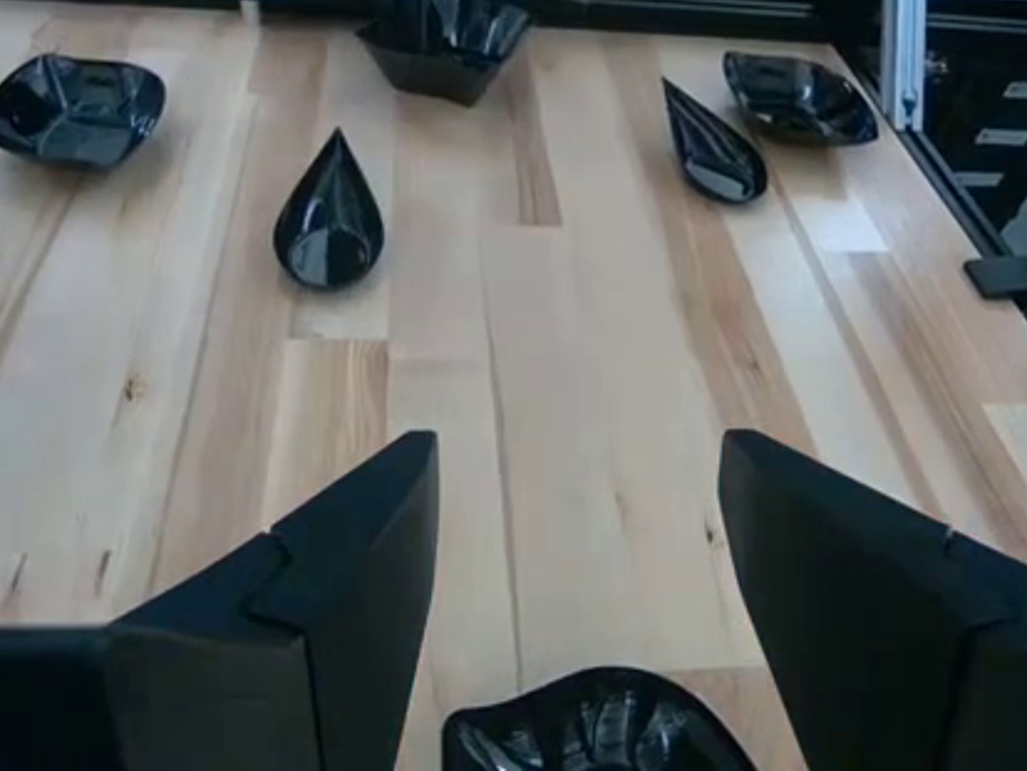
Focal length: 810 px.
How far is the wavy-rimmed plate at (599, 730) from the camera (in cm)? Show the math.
Physical size ≈ 7.6 cm
Opposite edges: (450, 718), (718, 718)
Size in pixels = 718 - 450 = 268 px
Depth = focal length · physical size / size in pixels = 810 · 7.6 / 268 = 23.0 cm
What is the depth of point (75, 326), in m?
0.339
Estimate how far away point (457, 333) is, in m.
0.358
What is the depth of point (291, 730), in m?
0.056
